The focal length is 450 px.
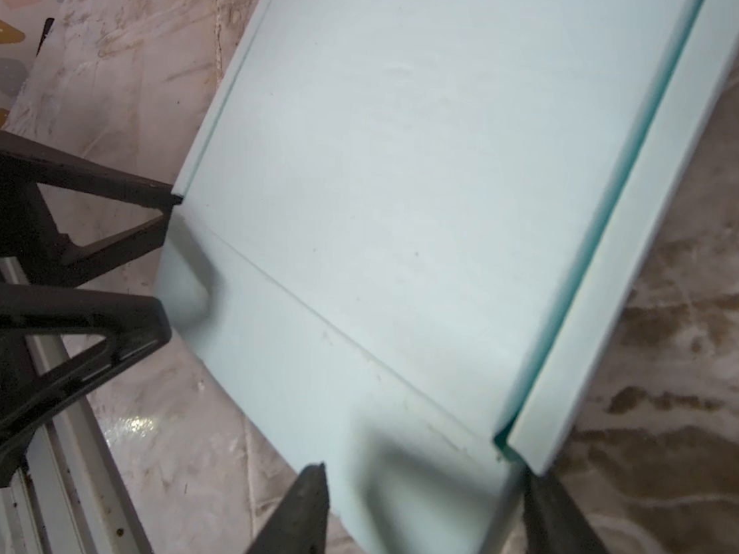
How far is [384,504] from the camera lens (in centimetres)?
10.4

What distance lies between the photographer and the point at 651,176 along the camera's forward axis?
7.6cm

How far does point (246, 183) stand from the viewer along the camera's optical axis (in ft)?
0.507

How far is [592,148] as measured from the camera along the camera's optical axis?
83mm

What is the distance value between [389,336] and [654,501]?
0.072 m

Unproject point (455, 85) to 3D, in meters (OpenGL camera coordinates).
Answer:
(0.022, 0.044, -0.105)

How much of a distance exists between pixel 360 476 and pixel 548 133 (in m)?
0.084

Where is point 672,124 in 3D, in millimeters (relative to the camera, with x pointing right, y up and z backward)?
(57, 27, -75)

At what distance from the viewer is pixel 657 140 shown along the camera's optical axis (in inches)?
3.01

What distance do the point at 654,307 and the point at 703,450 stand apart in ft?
0.104

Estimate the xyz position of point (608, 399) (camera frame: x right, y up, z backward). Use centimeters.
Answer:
(6.2, -2.9, -11.2)

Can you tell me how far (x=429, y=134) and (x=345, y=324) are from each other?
0.049 meters

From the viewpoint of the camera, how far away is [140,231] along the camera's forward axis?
20.2cm

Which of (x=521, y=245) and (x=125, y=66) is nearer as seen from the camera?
(x=521, y=245)

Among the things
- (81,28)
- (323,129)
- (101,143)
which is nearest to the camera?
(323,129)

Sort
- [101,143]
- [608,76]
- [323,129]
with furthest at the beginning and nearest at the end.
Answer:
[101,143] > [323,129] > [608,76]

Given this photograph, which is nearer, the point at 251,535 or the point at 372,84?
the point at 372,84

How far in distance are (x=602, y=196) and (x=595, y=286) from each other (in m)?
0.016

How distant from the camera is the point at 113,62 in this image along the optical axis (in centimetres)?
36.0

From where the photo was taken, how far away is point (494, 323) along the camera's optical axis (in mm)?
90

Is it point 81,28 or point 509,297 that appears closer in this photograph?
point 509,297

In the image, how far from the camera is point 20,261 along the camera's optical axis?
200 mm
